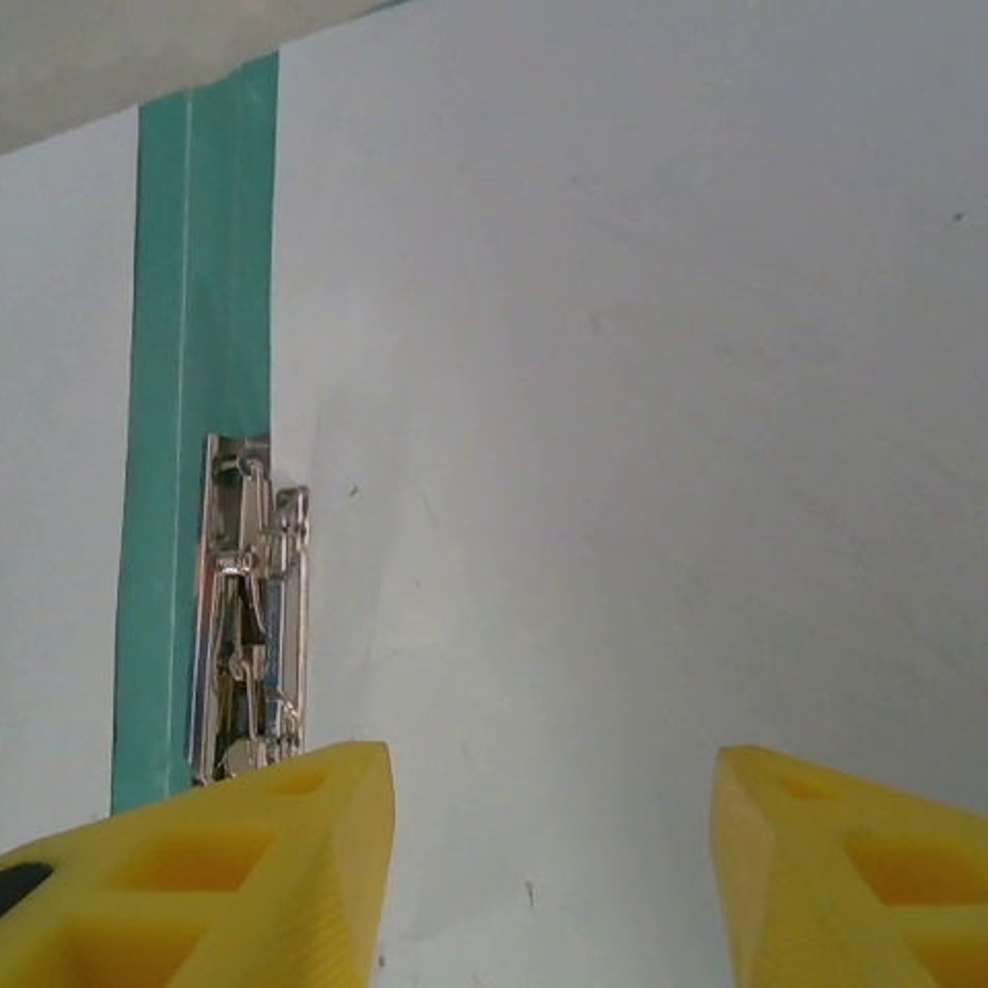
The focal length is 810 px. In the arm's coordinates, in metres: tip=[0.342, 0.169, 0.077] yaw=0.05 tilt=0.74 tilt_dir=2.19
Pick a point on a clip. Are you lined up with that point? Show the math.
Clip: pixel (254, 618)
Spot straight below the gripper: (697, 720)
Gap right in the picture ≈ -0.109 m
Gap up in the picture ≈ 0.017 m
Picture right, in the arm's axes = (cos(yaw), sin(yaw)) = (cos(0.05), sin(0.05)) = (0.999, 0.050)
Picture up, in the arm's axes = (-sin(yaw), cos(yaw)) = (-0.050, 0.999)
Move = gap right * picture right + gap up * picture up = -0.109 * (0.999, 0.050) + 0.017 * (-0.050, 0.999) = (-0.110, 0.012) m
Target = tip + move = (0.342, 0.169) + (-0.110, 0.012) = (0.232, 0.181) m
Length of the move = sqrt((-0.110)^2 + 0.012^2) = 0.111 m
Lined up (within 0.02 m)? 0.111 >= 0.02, so no
